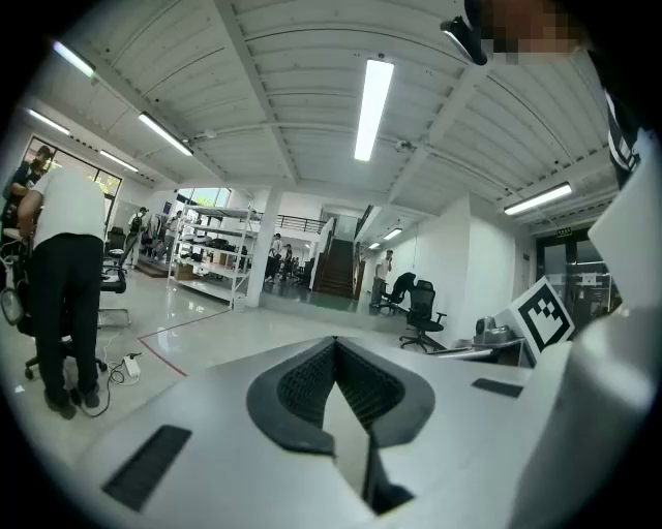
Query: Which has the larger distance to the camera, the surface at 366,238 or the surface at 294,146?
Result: the surface at 366,238
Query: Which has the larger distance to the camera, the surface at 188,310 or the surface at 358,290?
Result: the surface at 358,290
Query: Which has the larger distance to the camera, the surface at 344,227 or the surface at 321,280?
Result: the surface at 344,227
